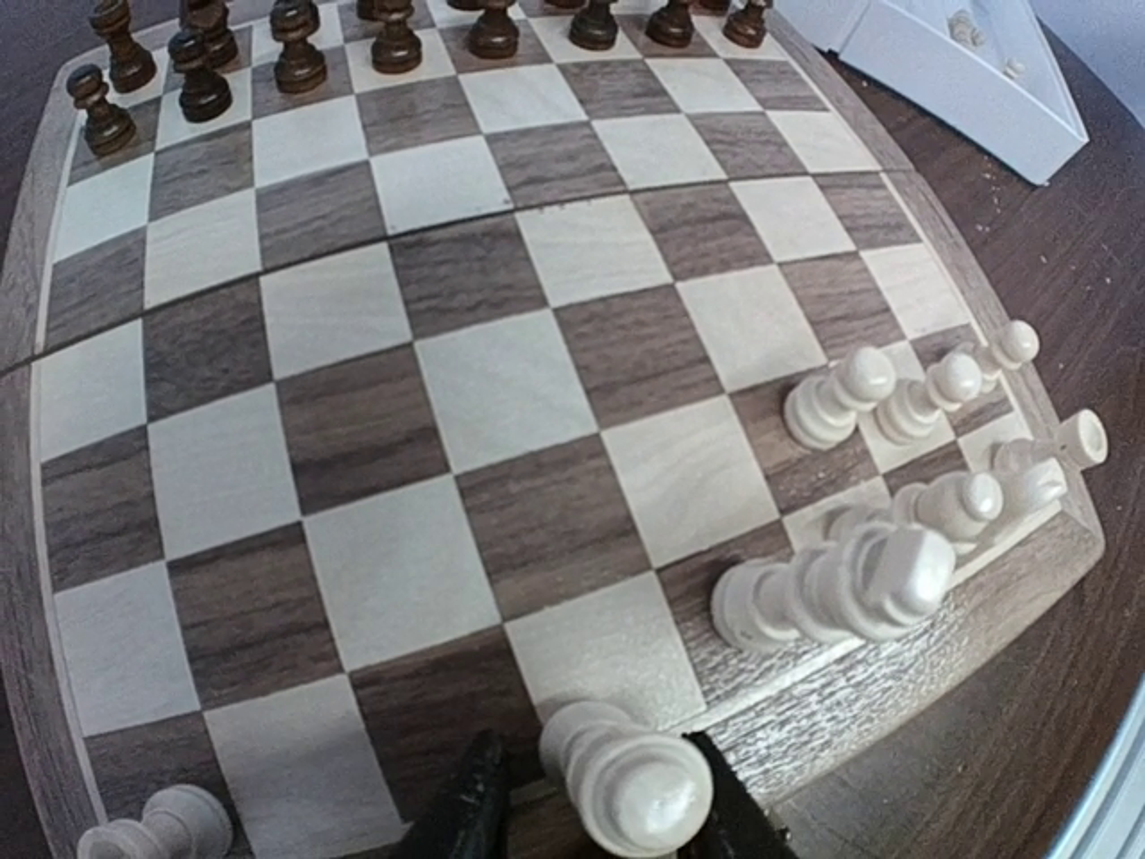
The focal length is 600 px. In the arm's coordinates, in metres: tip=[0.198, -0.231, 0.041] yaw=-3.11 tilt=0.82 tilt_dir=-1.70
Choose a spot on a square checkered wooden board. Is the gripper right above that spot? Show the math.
Square checkered wooden board: at (432, 349)
Where the gripper would land: (596, 758)
Gap right in the picture ≈ -0.035 m
Gap up in the picture ≈ 0.078 m
Picture right, in the arm's axes = (cos(yaw), sin(yaw)) = (cos(-3.11), sin(-3.11)) = (-1.000, -0.032)
Picture up, in the arm's axes = (-sin(yaw), cos(yaw)) = (0.032, -1.000)
Move = gap right × picture right + gap up × picture up = -0.035 × (-1.000, -0.032) + 0.078 × (0.032, -1.000) = (0.037, -0.077) m
Target = tip + move = (0.198, -0.231) + (0.037, -0.077) = (0.235, -0.308) m
Distance to move = √(0.037² + (-0.077)²) = 0.085 m
Lined up (within 0.02 m)? 0.085 ≥ 0.02, so no
